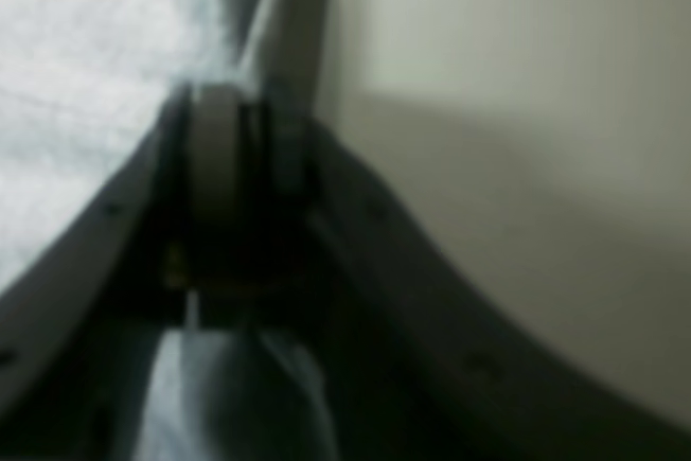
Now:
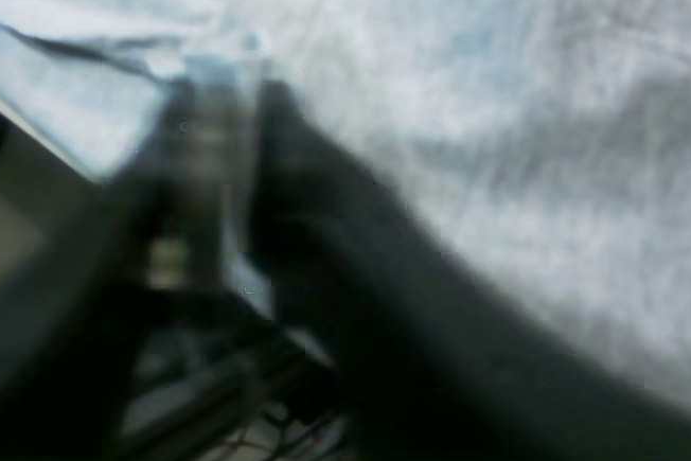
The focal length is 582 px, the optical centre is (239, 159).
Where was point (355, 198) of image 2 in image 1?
on the gripper
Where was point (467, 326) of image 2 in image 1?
on the gripper
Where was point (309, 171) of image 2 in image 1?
on the gripper
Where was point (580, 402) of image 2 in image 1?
on the gripper
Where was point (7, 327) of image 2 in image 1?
on the gripper
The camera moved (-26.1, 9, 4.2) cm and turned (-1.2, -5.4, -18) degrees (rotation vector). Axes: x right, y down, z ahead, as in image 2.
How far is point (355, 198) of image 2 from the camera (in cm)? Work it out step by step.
Same point in image 1: it moves with the camera, so can't triangulate
Depth by eye ≈ 8.4 cm
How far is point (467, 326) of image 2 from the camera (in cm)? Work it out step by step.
Same point in image 1: it moves with the camera, so can't triangulate
Depth by eye ≈ 6.2 cm
